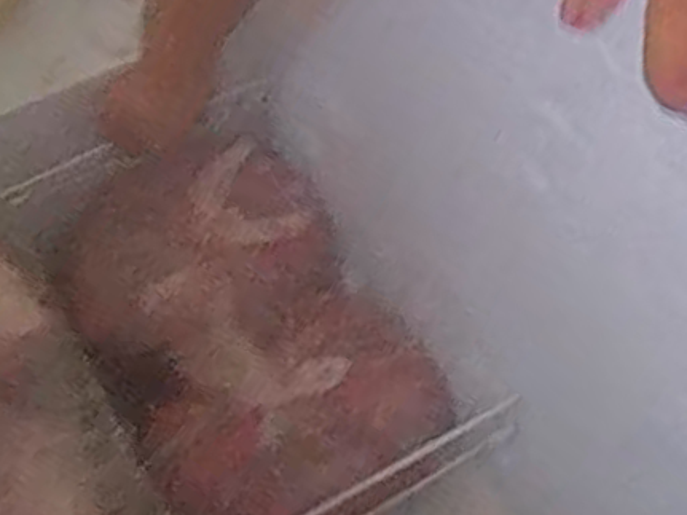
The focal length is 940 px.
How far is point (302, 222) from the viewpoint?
743 millimetres

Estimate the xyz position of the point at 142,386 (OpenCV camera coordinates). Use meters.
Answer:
(-0.145, 0.093, 0.663)

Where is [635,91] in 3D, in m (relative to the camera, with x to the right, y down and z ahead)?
(0.120, -0.068, 0.409)

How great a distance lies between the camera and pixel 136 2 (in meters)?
0.748

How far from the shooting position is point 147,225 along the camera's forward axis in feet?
2.339

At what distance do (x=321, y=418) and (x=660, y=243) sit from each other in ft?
0.972

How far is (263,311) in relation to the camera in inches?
28.05

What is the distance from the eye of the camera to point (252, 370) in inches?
26.99

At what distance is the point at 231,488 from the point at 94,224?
228mm

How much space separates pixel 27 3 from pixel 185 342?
27.9cm

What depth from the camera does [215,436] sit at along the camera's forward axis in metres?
0.652

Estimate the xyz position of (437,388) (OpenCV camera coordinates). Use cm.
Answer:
(7.0, 9.8, 70.6)

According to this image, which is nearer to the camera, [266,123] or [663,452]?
[663,452]

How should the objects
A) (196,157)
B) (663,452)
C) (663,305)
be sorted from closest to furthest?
(663,305)
(663,452)
(196,157)

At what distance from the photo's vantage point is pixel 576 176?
0.470m

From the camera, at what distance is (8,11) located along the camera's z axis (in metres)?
0.691

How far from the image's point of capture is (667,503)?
22.65 inches

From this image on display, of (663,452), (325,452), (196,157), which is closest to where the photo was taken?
(663,452)

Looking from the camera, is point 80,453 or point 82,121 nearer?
point 80,453

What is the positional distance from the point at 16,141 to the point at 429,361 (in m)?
0.344

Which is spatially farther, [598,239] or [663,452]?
[663,452]

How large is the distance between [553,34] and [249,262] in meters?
0.350

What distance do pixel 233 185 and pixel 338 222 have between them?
88 mm
